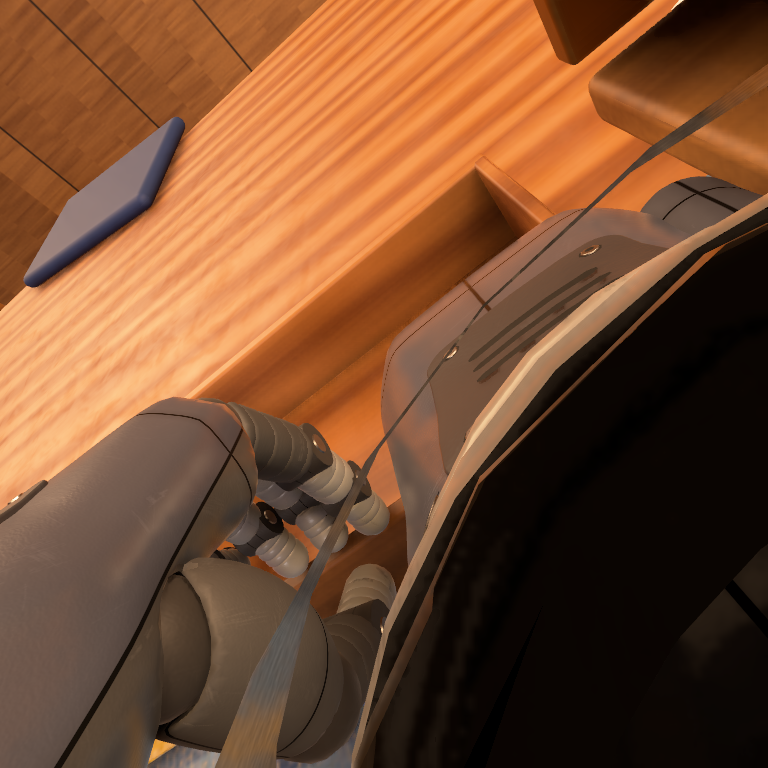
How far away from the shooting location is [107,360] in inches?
24.29

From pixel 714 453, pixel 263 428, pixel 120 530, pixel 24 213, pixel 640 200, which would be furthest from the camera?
pixel 24 213

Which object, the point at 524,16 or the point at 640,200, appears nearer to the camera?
the point at 640,200

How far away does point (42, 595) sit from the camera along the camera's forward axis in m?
0.07

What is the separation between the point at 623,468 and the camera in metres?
0.02

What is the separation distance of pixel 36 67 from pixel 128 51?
1.355 ft

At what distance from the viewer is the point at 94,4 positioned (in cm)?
262.0

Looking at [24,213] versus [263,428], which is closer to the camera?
[263,428]

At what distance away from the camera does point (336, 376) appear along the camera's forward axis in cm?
35.9

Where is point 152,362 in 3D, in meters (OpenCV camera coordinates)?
(-0.216, -0.020, 0.551)

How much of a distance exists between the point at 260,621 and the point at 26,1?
10.969ft

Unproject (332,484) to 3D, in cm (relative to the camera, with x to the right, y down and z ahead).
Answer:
(-1.6, 3.2, 18.7)

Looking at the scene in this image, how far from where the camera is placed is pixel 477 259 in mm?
335

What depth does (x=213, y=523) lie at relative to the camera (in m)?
0.11

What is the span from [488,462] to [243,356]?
32.1 cm

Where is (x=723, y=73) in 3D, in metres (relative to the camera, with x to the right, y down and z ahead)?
(0.076, -0.070, 0.133)

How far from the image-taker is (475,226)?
1.054ft

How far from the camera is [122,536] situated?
0.09m

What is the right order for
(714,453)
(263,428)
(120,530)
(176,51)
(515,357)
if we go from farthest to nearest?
(176,51) > (263,428) > (120,530) > (515,357) > (714,453)

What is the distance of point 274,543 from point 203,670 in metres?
0.12

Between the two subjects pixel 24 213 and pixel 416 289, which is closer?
pixel 416 289

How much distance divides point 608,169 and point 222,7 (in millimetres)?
3056

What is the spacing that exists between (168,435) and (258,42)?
3296 mm
